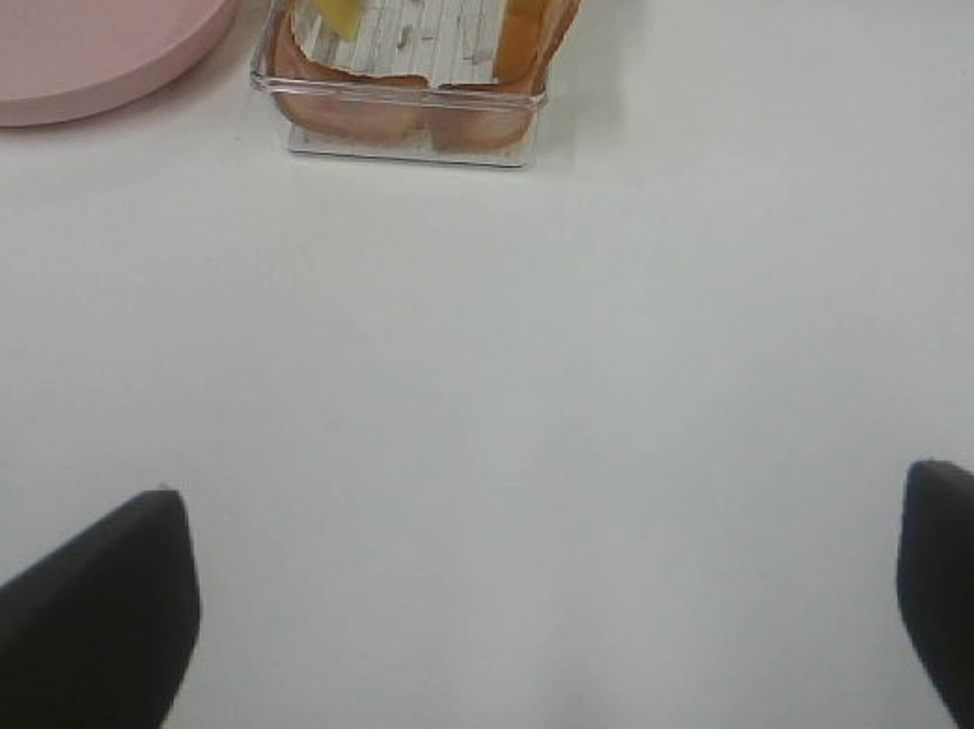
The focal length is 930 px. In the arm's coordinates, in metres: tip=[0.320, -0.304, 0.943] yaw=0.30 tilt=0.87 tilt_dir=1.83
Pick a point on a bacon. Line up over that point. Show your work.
Bacon: at (394, 97)
Spot straight below the gripper: (485, 709)
Error right in the picture ≈ -0.045 m
Error up in the picture ≈ 0.253 m
Picture right, in the arm's axes = (cos(yaw), sin(yaw)) = (cos(0.30), sin(0.30)) = (0.955, 0.296)
Picture up, in the arm's axes = (-sin(yaw), cos(yaw)) = (-0.296, 0.955)
Move = error right × picture right + error up × picture up = -0.045 × (0.955, 0.296) + 0.253 × (-0.296, 0.955) = (-0.118, 0.228) m
Goal = tip + move = (0.320, -0.304) + (-0.118, 0.228) = (0.202, -0.076) m
Length of the move = √((-0.118)² + 0.228²) = 0.257 m
Already lined up (within 0.02 m)? 0.257 ≥ 0.02, so no
